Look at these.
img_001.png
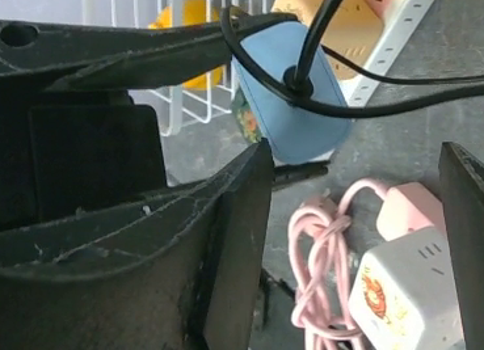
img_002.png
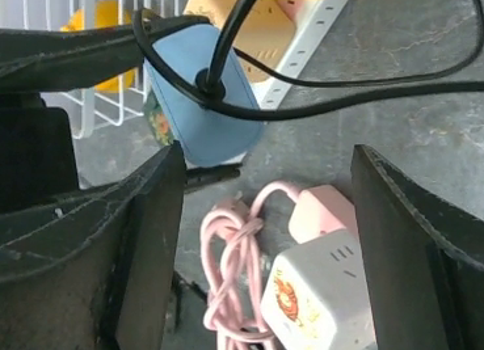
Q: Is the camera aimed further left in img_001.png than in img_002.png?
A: yes
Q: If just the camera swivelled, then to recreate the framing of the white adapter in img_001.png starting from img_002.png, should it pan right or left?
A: left
